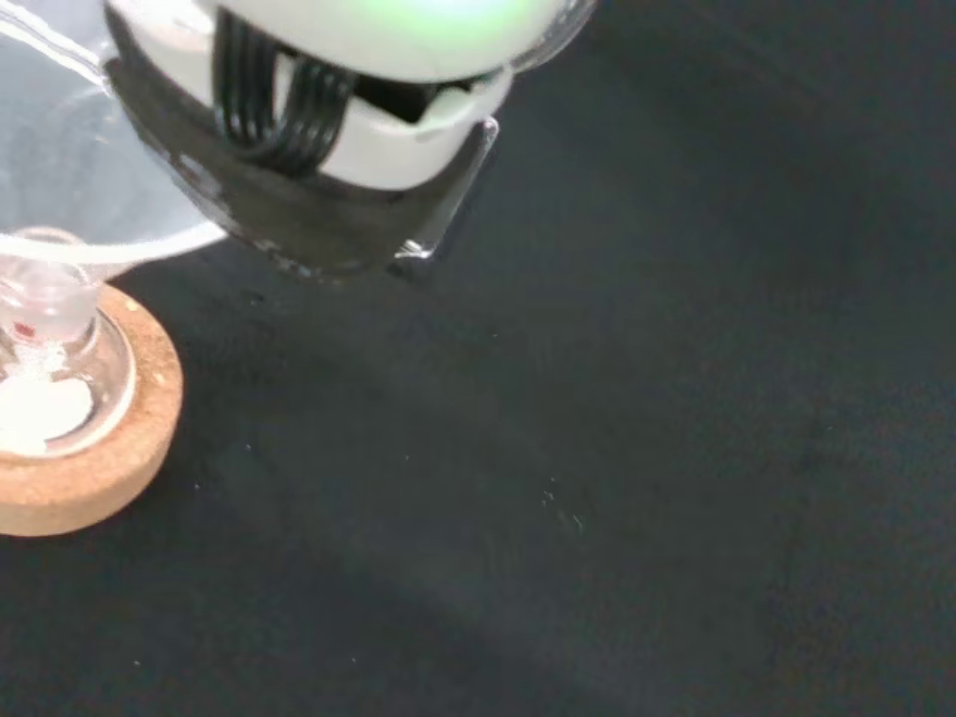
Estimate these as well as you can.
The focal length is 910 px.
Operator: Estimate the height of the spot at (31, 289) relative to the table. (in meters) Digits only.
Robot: 0.098
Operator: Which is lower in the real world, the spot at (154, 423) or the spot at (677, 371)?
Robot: spot at (677, 371)
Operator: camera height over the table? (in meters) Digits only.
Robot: 0.306
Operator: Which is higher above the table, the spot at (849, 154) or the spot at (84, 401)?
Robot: spot at (84, 401)
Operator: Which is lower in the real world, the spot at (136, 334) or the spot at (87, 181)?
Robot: spot at (136, 334)
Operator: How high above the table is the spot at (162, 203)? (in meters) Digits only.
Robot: 0.122
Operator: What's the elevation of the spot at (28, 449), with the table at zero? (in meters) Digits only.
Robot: 0.030
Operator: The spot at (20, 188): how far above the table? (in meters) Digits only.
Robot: 0.103
